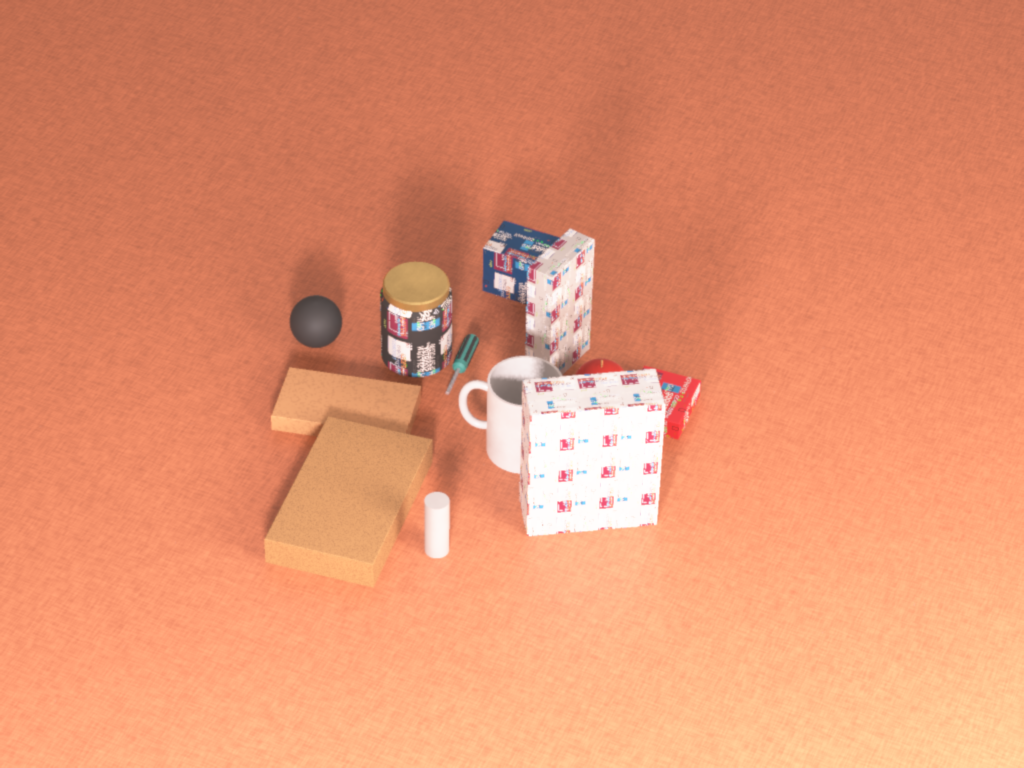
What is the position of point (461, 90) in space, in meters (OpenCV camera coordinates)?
(-0.071, -0.412, 4.088)

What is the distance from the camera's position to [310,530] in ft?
11.10

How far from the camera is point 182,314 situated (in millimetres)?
3723

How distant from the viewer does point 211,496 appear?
3479 mm

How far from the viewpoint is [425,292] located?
3.57 metres

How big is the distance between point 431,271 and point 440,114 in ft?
1.65

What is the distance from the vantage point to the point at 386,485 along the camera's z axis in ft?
11.29

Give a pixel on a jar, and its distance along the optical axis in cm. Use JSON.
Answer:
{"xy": [416, 319], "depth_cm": 357.0}

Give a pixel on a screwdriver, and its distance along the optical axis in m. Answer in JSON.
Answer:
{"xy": [463, 357], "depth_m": 3.644}

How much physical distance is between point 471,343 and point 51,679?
0.72 m

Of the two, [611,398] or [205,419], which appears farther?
[205,419]

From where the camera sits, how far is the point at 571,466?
337.1 centimetres

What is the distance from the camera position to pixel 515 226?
3.75m

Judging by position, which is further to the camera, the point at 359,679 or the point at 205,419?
the point at 205,419

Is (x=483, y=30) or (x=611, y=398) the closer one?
(x=611, y=398)

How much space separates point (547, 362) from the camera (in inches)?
137.92

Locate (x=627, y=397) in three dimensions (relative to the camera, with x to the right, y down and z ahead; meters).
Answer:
(0.132, 0.015, 3.333)

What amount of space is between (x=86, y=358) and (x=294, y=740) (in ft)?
2.27

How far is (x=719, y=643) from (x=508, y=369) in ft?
1.45
